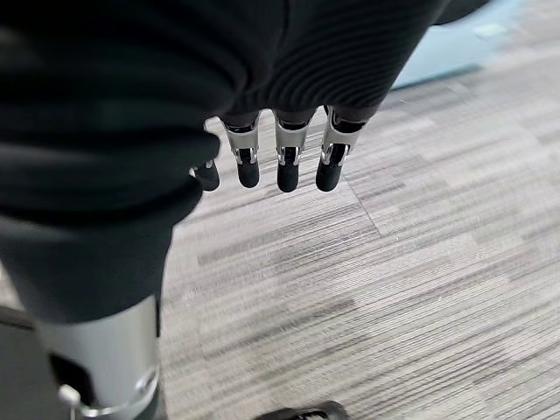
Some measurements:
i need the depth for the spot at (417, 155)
71.6 centimeters
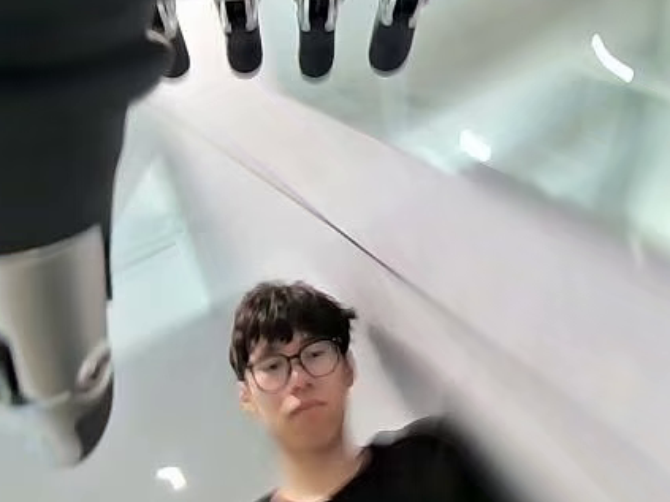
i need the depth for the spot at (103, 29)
6.1 centimeters
